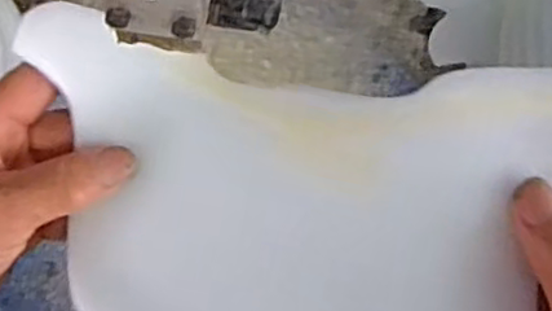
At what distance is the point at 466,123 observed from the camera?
34.5 centimetres

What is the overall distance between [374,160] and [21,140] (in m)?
0.149

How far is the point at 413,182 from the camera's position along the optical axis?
1.139 feet

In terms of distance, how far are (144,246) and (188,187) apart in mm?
31

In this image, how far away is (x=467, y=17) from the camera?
1.744 ft

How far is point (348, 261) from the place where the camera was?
347 mm

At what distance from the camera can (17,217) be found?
12.56 inches

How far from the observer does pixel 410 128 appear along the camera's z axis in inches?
13.68

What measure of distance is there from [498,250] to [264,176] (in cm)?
9.7

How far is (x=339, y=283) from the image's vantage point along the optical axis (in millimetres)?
347

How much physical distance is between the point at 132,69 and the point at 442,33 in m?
0.254

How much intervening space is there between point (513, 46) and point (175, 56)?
0.819 feet

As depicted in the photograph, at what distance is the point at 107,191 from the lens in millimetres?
344

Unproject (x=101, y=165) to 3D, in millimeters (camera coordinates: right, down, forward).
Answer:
(-72, 4, 340)

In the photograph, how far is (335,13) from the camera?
58.0 centimetres

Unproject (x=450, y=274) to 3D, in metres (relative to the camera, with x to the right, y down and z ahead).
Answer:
(0.069, 0.047, 0.345)

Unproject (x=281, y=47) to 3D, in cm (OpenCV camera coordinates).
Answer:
(0.3, -7.2, 55.9)
